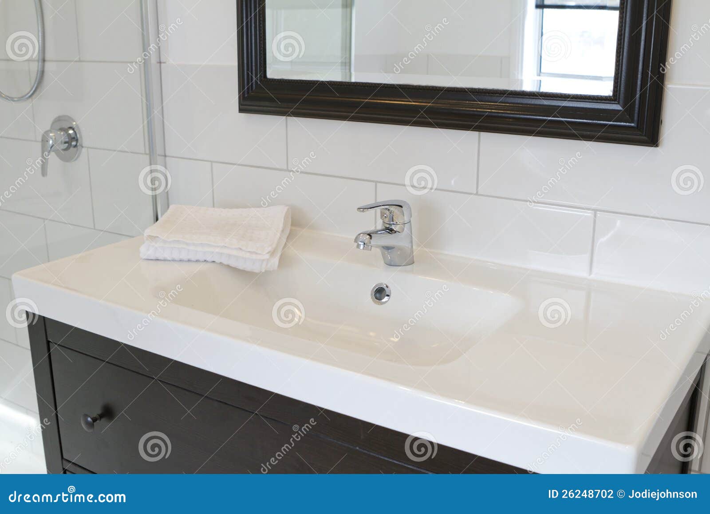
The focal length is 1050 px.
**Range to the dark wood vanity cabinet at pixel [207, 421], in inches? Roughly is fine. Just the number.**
64

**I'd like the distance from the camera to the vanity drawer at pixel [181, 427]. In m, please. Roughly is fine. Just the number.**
1.66

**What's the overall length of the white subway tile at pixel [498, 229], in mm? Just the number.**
380

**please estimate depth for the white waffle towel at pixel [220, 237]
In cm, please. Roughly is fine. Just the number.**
188

